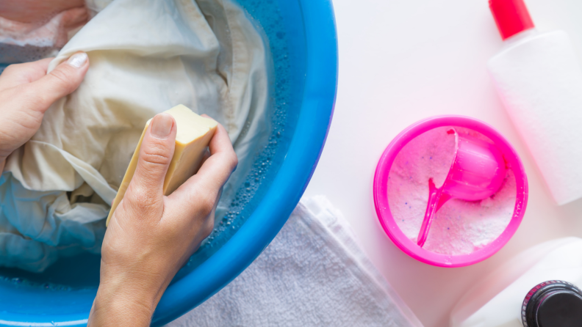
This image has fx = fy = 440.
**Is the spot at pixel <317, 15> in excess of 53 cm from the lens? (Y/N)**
N.

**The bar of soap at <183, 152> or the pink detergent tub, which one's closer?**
The bar of soap.

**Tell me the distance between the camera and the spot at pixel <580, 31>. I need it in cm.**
38.1 cm.

